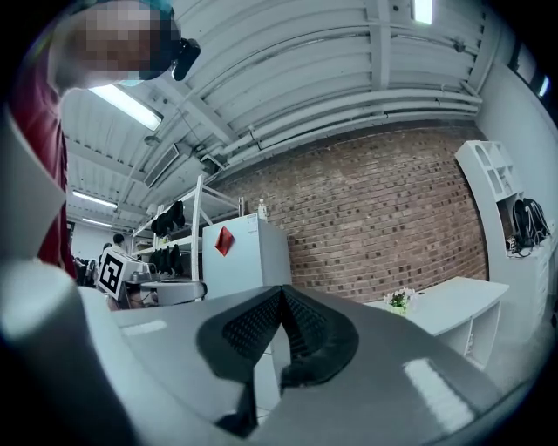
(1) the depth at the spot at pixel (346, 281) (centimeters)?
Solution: 100.9 centimeters
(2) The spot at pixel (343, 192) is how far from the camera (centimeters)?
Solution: 118.2 centimeters
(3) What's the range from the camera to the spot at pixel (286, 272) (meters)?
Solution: 1.036 meters
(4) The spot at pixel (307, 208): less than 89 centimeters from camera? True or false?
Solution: False
